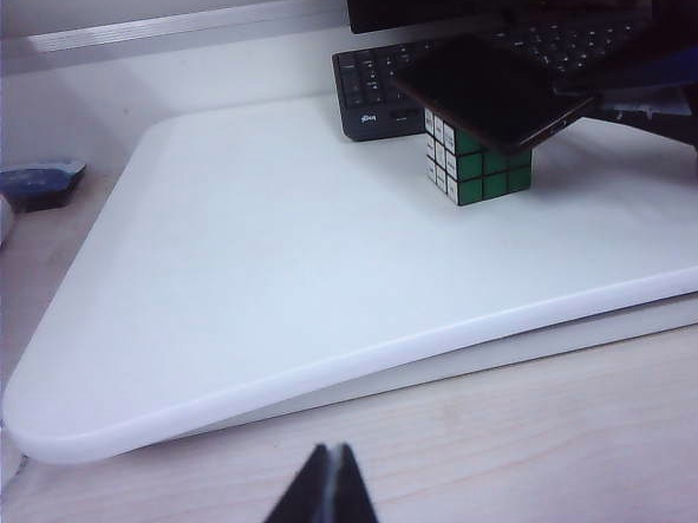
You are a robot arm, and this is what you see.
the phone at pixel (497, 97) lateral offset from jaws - 77mm to the right.
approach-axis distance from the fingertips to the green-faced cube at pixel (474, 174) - 277mm.
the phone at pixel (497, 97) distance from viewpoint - 344mm.
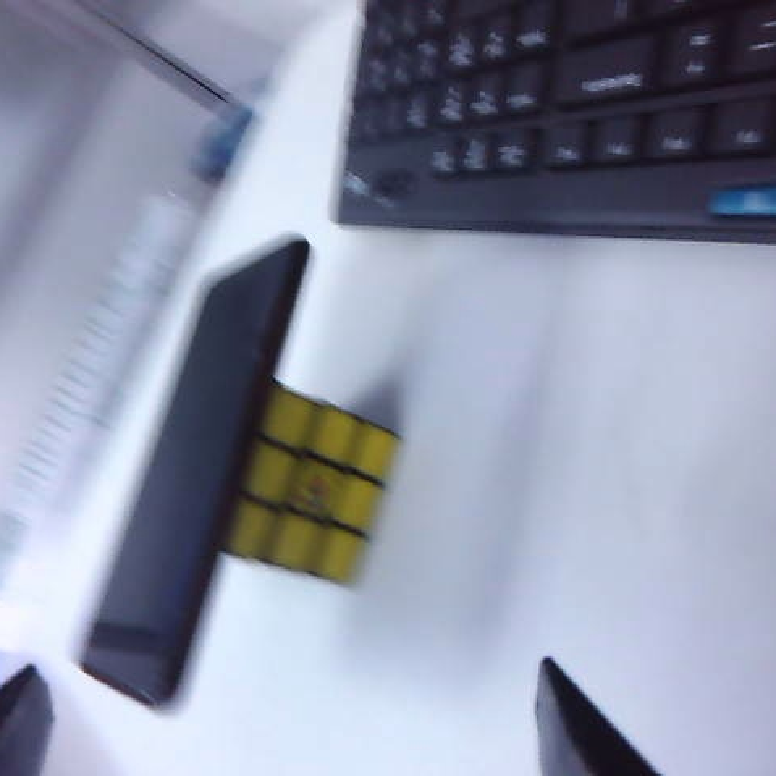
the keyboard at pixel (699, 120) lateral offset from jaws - 91mm to the right.
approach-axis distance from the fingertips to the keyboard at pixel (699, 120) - 136mm.
